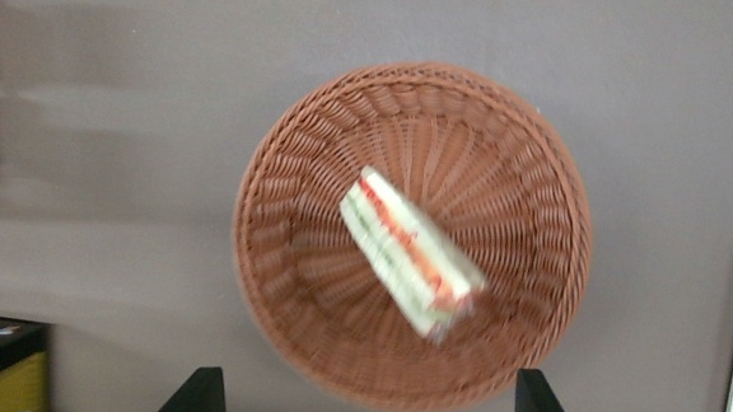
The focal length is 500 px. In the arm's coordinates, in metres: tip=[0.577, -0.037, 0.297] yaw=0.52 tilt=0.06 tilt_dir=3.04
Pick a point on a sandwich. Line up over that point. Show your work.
Sandwich: at (410, 253)
Going straight down, the gripper lands at: (406, 255)
Offset right in the picture ≈ 0.003 m
Offset up in the picture ≈ 0.001 m
Picture right, in the arm's axes = (cos(yaw), sin(yaw)) = (cos(0.52), sin(0.52)) = (0.868, 0.497)
Picture up, in the arm's axes = (-sin(yaw), cos(yaw)) = (-0.497, 0.868)
Move = offset right × picture right + offset up × picture up = 0.003 × (0.868, 0.497) + 0.001 × (-0.497, 0.868) = (0.002, 0.002) m
Target = tip + move = (0.577, -0.037) + (0.002, 0.002) = (0.579, -0.035) m
Length of the move = √(0.002² + 0.002²) = 0.003 m
Lined up before moving (within 0.02 m)? 0.003 < 0.02, so yes
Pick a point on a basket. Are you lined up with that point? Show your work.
Basket: at (294, 160)
Going straight down, the gripper lands at: (406, 255)
Offset right in the picture ≈ -0.098 m
Offset up in the picture ≈ 0.069 m
Picture right, in the arm's axes = (cos(yaw), sin(yaw)) = (cos(0.52), sin(0.52)) = (0.868, 0.497)
Picture up, in the arm's axes = (-sin(yaw), cos(yaw)) = (-0.497, 0.868)
Move = offset right × picture right + offset up × picture up = -0.098 × (0.868, 0.497) + 0.069 × (-0.497, 0.868) = (-0.119, 0.011) m
Target = tip + move = (0.577, -0.037) + (-0.119, 0.011) = (0.458, -0.026) m
Length of the move = √((-0.119)² + 0.011²) = 0.120 m
Lined up (within 0.02 m)? 0.120 ≥ 0.02, so no
